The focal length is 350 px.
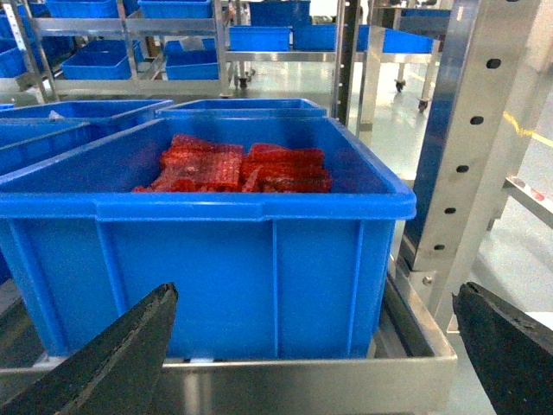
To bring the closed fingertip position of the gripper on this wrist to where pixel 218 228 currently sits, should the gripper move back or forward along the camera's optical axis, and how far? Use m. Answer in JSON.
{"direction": "forward", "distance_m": 0.157}

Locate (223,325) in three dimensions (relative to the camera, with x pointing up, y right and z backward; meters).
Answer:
(-0.099, -0.052, -0.305)

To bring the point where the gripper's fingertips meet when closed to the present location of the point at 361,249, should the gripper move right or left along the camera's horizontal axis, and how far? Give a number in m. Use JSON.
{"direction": "right", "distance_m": 0.052}

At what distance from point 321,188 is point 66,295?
0.398 m

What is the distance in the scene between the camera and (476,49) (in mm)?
290

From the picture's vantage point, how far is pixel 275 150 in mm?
609

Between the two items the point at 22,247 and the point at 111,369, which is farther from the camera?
the point at 22,247

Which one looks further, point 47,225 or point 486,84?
point 486,84

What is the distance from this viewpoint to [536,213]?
91.7 cm

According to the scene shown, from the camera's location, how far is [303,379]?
11.97 inches

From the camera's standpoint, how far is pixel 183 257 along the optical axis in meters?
0.272

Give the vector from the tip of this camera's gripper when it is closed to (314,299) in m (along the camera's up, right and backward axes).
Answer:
(-0.050, 0.018, -0.191)

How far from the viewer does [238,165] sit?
1.906 feet

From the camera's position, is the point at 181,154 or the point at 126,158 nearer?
the point at 126,158

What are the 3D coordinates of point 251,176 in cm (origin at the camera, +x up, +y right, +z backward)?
(5.8, -5.0, -55.2)

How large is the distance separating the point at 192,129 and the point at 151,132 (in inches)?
3.93

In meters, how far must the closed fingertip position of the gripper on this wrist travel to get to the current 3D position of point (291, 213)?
0.149

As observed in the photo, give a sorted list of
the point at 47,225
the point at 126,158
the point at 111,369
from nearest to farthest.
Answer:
the point at 111,369, the point at 47,225, the point at 126,158

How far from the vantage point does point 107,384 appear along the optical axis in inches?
2.59

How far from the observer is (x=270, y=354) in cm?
31.9

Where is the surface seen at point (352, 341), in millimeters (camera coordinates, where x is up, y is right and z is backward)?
(-118, 65, -316)

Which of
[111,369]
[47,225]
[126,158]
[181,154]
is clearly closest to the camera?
[111,369]

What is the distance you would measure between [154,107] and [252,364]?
32.85 inches

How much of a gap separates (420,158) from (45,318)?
15.72 inches

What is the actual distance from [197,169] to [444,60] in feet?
1.291

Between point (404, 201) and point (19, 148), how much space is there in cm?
50.3

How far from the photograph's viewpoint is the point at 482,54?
29.1 centimetres
